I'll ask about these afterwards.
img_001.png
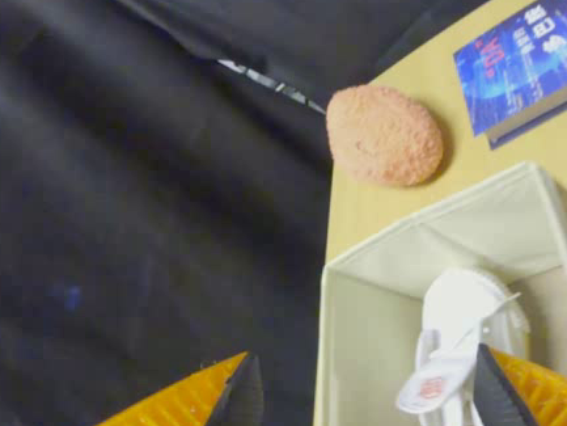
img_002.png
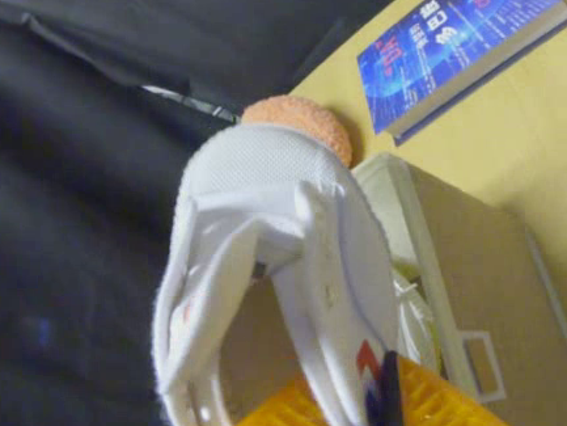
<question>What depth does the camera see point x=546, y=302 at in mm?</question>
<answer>about 261 mm</answer>
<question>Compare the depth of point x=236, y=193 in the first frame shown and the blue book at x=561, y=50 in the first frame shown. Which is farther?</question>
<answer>point x=236, y=193 in the first frame shown</answer>
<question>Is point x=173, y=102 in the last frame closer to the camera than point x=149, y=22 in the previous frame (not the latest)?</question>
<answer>no</answer>
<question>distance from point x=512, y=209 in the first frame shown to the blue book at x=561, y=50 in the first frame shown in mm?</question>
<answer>about 286 mm</answer>
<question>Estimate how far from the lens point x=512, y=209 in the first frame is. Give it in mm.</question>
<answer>about 241 mm</answer>
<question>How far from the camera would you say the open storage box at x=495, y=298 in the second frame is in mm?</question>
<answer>about 212 mm</answer>
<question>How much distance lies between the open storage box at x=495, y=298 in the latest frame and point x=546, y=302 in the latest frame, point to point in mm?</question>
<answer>about 88 mm</answer>
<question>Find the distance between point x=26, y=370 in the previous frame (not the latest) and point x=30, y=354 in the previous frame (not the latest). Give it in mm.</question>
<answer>about 29 mm</answer>
